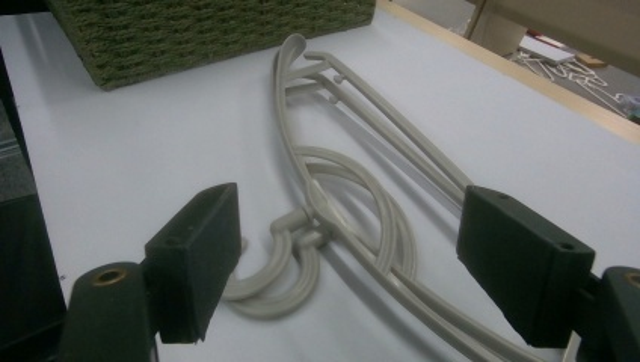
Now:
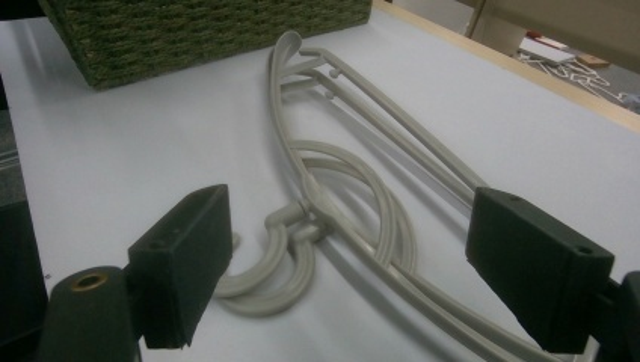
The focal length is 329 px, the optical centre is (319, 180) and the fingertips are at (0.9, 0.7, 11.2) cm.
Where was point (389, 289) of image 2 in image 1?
[388, 294]
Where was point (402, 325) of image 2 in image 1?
[400, 329]
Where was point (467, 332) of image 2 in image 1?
[461, 336]
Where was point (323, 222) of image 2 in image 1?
[326, 229]
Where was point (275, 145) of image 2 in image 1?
[279, 149]
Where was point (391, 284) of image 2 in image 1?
[391, 290]
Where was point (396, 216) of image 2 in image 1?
[396, 223]
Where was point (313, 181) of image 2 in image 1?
[317, 188]
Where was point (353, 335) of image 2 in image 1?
[355, 339]
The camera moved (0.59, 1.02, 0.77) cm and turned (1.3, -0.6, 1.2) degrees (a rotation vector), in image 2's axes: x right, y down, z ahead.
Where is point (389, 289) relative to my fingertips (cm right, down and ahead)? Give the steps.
Match in image 1: (388, 294)
Lens distortion: small
Without the rotation = (388, 294) rotated by (-1.3, 0.6, -1.2) degrees = (395, 301)
Parallax in y = 301 − 289 = 12 px
Pixels from centre = 301 − 180 = 121 px
Depth = (focal length × move down − pixels from centre × move ahead) ÷ parallax = (329 × 1.02 − 121 × 0.77) ÷ 12 = (335.58 − 93.17) ÷ 12 = 242.41 ÷ 12 = 20.2 cm
Right of the camera = (x − centre x) × depth ÷ focal length = (389 − 319) × 20.2 ÷ 329 = 4.3 cm
Down from the camera = (y − centre y) × depth ÷ focal length = (289 − 180) × 20.2 ÷ 329 = 6.7 cm
From the fingertips = (right, down, depth) − fingertips = (4.3, 6.7, 20.2) − (0.9, 0.7, 11.2) = (3.4, 6.0, 9.0) cm
Would the fingertips close on that exact spot? no
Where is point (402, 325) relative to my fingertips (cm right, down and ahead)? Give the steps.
Match in image 1: (400, 329)
Lens distortion: small
Without the rotation = (400, 329) rotated by (-1.3, 0.6, -1.2) degrees = (408, 337)
Parallax in y = 337 − 325 = 12 px
Pixels from centre = 337 − 180 = 157 px
Depth = (focal length × move down − pixels from centre × move ahead) ÷ parallax = (329 × 1.02 − 157 × 0.77) ÷ 12 = (335.58 − 120.89) ÷ 12 = 214.69 ÷ 12 = 17.9 cm
Right of the camera = (x − centre x) × depth ÷ focal length = (402 − 319) × 17.9 ÷ 329 = 4.5 cm
Down from the camera = (y − centre y) × depth ÷ focal length = (325 − 180) × 17.9 ÷ 329 = 7.9 cm
From the fingertips = (right, down, depth) − fingertips = (4.5, 7.9, 17.9) − (0.9, 0.7, 11.2) = (3.6, 7.2, 6.7) cm
Would the fingertips close on that exact spot? no
